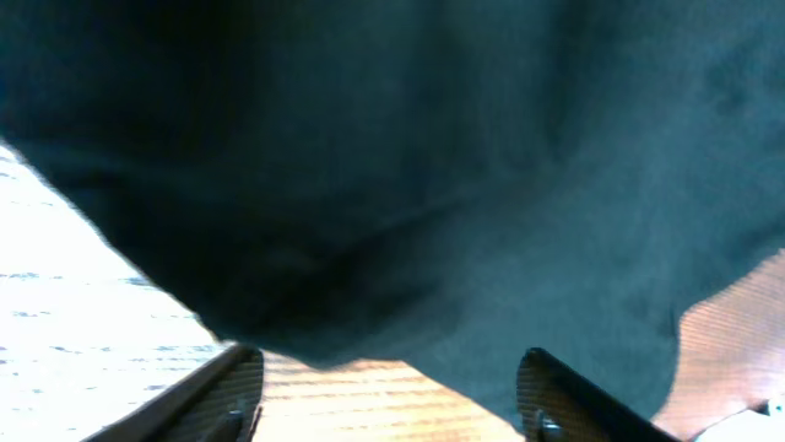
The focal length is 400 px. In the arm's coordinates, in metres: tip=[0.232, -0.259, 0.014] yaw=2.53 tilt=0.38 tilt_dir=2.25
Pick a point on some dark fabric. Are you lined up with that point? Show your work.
Dark fabric: at (437, 183)
Spot straight below the gripper: (360, 297)
Offset right in the picture ≈ 0.022 m
Offset up in the picture ≈ 0.033 m
Picture right, in the arm's axes = (cos(yaw), sin(yaw)) = (cos(2.53), sin(2.53)) = (-0.819, 0.574)
Picture up, in the arm's axes = (-sin(yaw), cos(yaw)) = (-0.574, -0.819)
Move = offset right × picture right + offset up × picture up = 0.022 × (-0.819, 0.574) + 0.033 × (-0.574, -0.819) = (-0.037, -0.014) m
Goal = tip + move = (0.232, -0.259) + (-0.037, -0.014) = (0.195, -0.273) m
Length of the move = √((-0.037)² + (-0.014)²) = 0.040 m
Lined up (within 0.02 m)? 0.040 ≥ 0.02, so no
